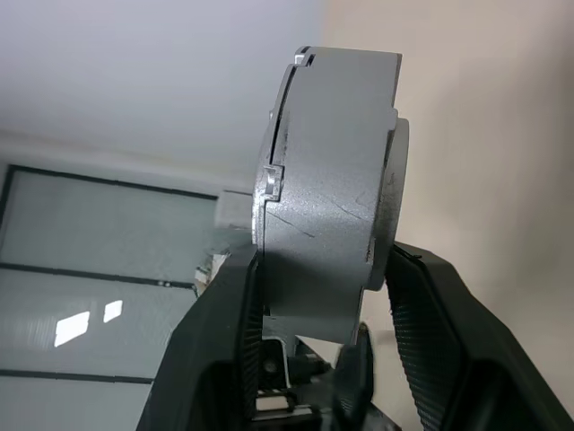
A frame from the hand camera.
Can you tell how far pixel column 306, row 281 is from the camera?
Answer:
Roughly 8.4 centimeters from the viewpoint.
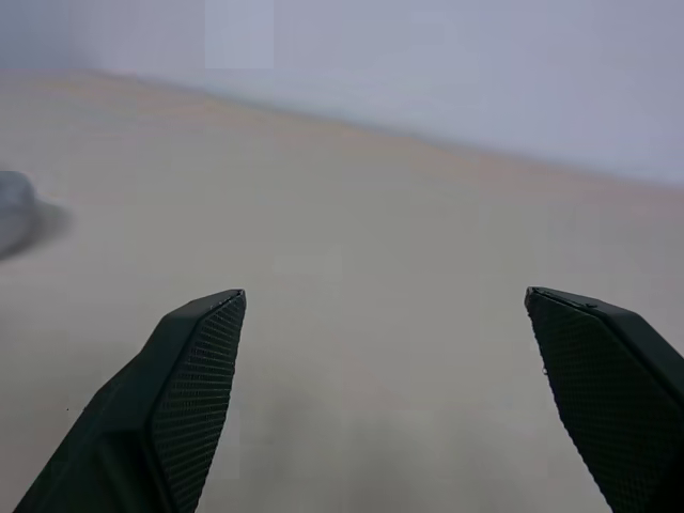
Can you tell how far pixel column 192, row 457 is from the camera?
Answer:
Roughly 7.1 centimeters from the viewpoint.
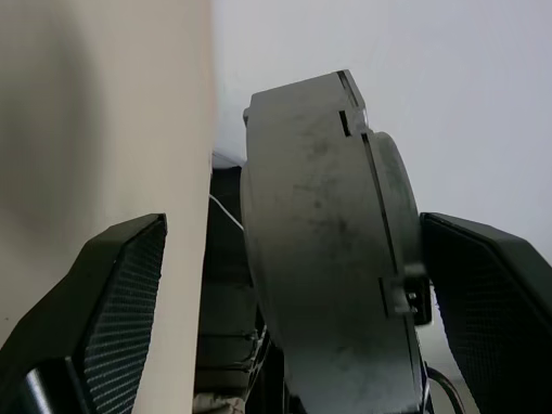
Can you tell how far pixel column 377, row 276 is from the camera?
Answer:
Roughly 8.5 centimeters from the viewpoint.
